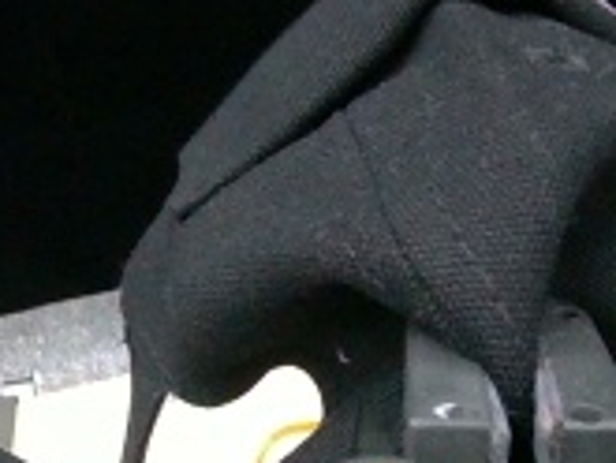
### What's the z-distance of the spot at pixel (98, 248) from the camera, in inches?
Maybe 48.5 inches.

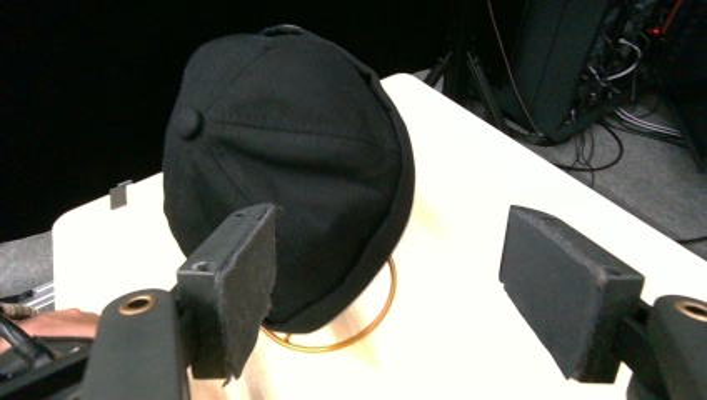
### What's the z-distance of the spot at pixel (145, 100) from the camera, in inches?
Maybe 40.7 inches.

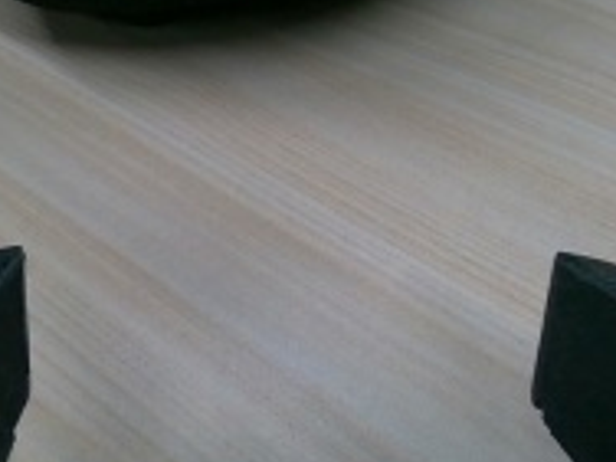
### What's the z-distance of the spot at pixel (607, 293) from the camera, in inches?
Maybe 3.5 inches.

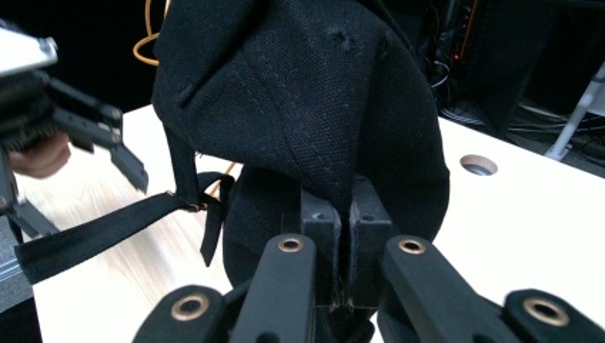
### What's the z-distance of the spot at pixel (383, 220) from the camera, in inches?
Maybe 3.0 inches.

